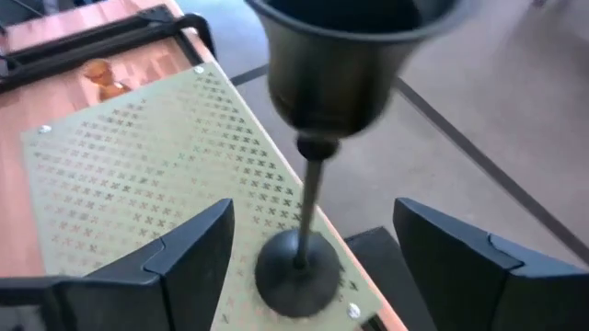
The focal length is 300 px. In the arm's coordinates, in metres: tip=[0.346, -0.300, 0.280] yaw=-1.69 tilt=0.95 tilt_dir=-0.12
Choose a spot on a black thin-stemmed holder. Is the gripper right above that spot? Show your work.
Black thin-stemmed holder: pixel (297, 266)
Spot straight below the gripper: (305, 288)
Gap right in the picture ≈ -0.006 m
Gap up in the picture ≈ 0.014 m
Picture right, in the arm's axes = (cos(yaw), sin(yaw)) = (cos(-1.69), sin(-1.69)) = (-0.119, -0.993)
Picture up, in the arm's axes = (-sin(yaw), cos(yaw)) = (0.993, -0.119)
Move = gap right * picture right + gap up * picture up = -0.006 * (-0.119, -0.993) + 0.014 * (0.993, -0.119) = (0.015, 0.004) m
Goal = tip + move = (0.346, -0.300) + (0.015, 0.004) = (0.361, -0.296) m
Distance to move = sqrt(0.015^2 + 0.004^2) = 0.016 m
Lined up (within 0.02 m)? 0.016 < 0.02, so yes
